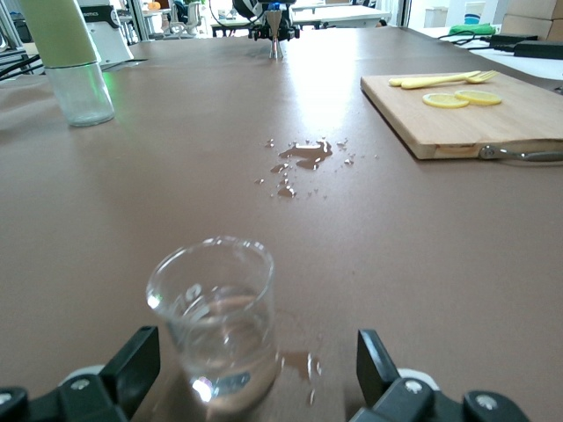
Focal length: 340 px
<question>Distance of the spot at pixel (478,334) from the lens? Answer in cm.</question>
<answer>17.1cm</answer>
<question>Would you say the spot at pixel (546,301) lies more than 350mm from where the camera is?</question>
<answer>no</answer>
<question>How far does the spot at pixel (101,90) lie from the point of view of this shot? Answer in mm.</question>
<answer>512mm</answer>
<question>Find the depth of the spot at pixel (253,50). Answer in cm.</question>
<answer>109.8cm</answer>
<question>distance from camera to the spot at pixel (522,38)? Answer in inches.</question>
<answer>35.2in</answer>
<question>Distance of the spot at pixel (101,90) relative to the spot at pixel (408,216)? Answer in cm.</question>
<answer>48.7cm</answer>
